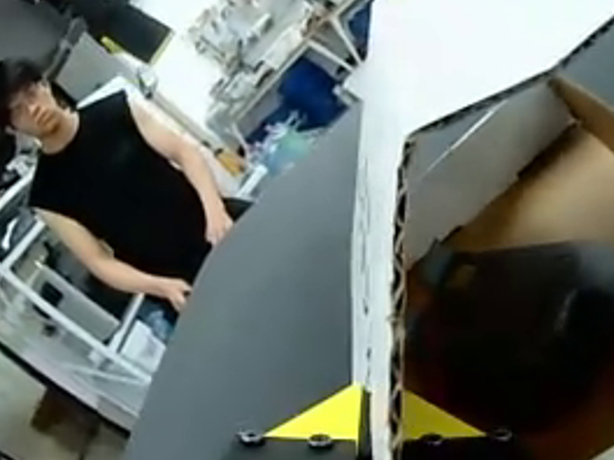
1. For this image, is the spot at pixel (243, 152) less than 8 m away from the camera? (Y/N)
Y
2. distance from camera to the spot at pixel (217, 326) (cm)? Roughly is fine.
54 cm
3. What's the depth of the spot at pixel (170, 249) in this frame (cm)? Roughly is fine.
139 cm
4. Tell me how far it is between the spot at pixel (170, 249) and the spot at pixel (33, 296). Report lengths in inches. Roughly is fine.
74 in
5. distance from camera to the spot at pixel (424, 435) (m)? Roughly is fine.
0.09 m
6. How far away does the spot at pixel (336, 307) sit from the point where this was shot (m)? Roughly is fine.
0.34 m
